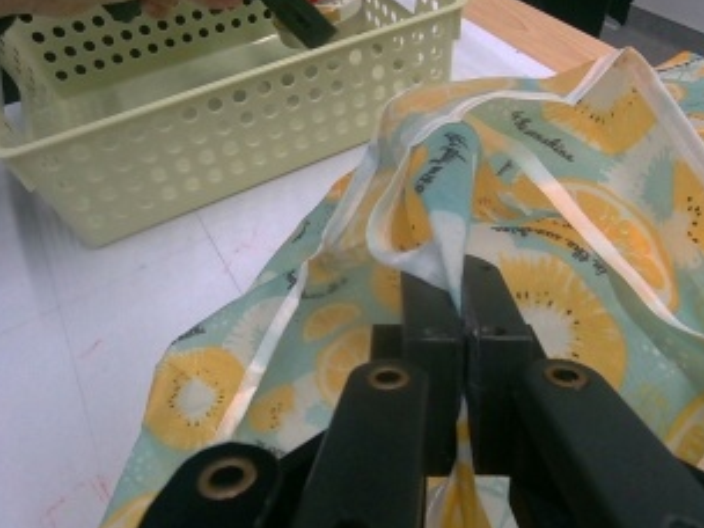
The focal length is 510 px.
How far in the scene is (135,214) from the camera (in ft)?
1.066

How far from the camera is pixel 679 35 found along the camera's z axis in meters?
1.458

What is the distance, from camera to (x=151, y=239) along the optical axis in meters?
0.334

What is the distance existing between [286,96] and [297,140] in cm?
3.4

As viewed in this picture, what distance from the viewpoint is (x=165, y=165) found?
1.013ft

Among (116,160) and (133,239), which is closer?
(116,160)

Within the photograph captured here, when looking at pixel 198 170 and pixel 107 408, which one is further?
pixel 198 170

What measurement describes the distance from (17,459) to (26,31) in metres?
0.326

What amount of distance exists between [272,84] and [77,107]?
0.227 meters

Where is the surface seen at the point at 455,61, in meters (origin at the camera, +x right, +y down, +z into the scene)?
(0.089, -0.175, 0.428)

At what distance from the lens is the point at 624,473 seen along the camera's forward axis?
0.051m

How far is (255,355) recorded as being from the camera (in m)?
0.222

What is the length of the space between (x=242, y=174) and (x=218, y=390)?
165 millimetres

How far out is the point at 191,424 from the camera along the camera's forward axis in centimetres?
21.2

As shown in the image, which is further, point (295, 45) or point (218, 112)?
point (295, 45)

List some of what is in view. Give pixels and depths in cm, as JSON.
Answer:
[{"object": "orange-slice print fabric bag", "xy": [651, 223], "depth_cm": 18.4}]

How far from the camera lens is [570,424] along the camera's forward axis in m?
0.059

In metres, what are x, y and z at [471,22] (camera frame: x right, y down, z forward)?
(0.120, -0.244, 0.498)
